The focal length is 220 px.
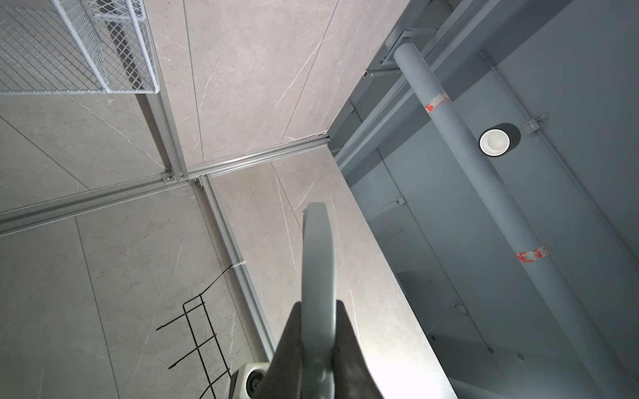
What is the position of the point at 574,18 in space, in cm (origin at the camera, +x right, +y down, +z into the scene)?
(176.6, -110.6, 154.1)

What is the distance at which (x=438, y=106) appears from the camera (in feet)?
5.276

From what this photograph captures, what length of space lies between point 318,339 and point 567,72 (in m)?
2.547

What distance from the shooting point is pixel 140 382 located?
47.5 centimetres

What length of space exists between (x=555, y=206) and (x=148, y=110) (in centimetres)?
274.6

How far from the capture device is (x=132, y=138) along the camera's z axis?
45.8 cm

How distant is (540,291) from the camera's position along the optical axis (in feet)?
4.669

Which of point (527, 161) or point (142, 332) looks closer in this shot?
point (142, 332)

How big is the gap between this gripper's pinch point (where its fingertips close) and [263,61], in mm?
466

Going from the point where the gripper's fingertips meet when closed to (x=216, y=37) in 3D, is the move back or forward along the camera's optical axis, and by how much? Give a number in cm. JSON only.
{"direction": "forward", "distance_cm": 26.6}

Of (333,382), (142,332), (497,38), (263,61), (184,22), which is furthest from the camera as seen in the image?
(497,38)

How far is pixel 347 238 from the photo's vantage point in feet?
2.522

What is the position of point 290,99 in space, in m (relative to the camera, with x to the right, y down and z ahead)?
(-0.076, -0.222, 0.590)

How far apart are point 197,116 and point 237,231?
31.3 cm

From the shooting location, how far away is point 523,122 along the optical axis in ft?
6.277

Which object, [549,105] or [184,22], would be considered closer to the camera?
[184,22]

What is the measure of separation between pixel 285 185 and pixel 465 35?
1850mm

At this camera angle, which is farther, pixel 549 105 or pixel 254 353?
pixel 549 105

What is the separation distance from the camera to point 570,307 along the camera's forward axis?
1.328 metres

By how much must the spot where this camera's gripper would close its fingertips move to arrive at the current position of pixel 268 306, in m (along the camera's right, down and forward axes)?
(-0.139, 0.249, 0.520)

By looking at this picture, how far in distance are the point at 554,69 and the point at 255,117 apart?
2.334 metres

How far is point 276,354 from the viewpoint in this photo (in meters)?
0.067

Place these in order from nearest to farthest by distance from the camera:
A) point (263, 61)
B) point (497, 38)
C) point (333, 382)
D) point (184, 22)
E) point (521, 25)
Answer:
point (333, 382), point (184, 22), point (263, 61), point (521, 25), point (497, 38)

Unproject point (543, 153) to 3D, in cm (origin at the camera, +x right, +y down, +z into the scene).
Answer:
(186.7, -27.7, 185.5)

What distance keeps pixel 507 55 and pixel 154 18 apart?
8.326 feet

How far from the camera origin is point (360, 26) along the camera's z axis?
0.485 metres

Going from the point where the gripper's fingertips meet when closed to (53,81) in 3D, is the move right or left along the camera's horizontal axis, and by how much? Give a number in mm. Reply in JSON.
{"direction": "left", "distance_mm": 249}
